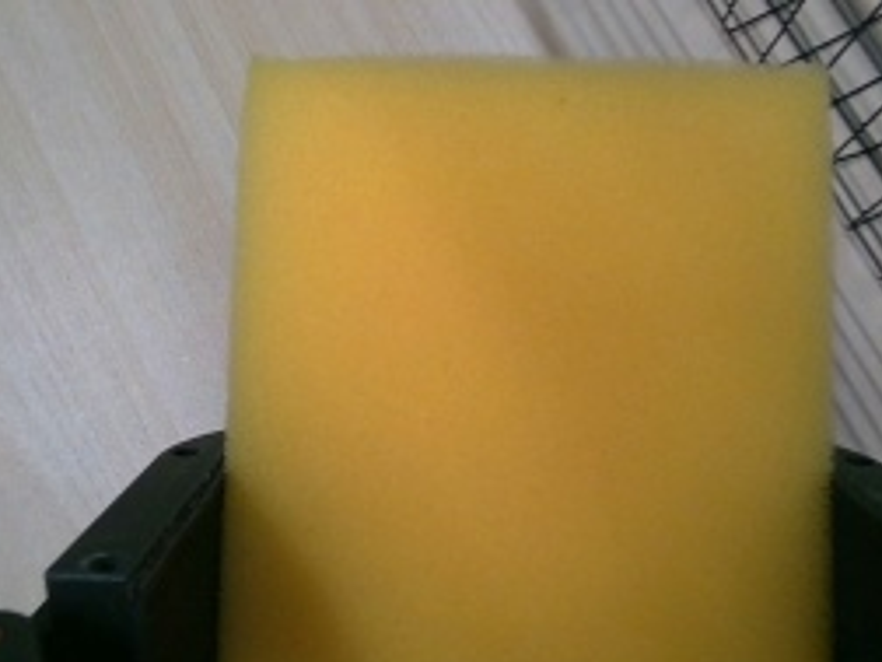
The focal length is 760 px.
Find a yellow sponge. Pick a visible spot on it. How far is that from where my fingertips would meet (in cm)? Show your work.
Where the fingertips would meet: pixel (493, 464), depth ≈ 11.2 cm
Yellow sponge: pixel (523, 551), depth ≈ 8.1 cm
Forward = object depth - fingertip depth = 8.1 - 11.2 = -3.1 cm
Right of the fingertips ≈ 0.1 cm
Down from the fingertips ≈ 0.8 cm
Distance = √(forward² + right² + down²) = √((-3.1)² + 0.1² + 0.8²) = 3.2 cm
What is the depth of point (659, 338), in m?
0.08
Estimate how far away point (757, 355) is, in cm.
8.3
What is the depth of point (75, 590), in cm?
6.5
